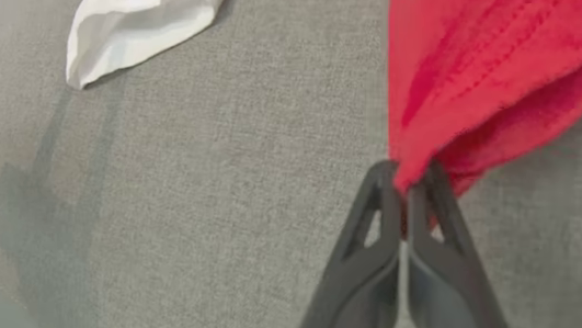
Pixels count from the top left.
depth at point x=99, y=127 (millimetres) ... 290
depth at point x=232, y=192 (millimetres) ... 198
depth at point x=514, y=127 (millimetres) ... 106
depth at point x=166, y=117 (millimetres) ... 246
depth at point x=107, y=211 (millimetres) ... 262
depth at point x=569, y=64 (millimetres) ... 97
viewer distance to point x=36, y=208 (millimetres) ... 322
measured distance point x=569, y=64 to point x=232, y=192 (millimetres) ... 128
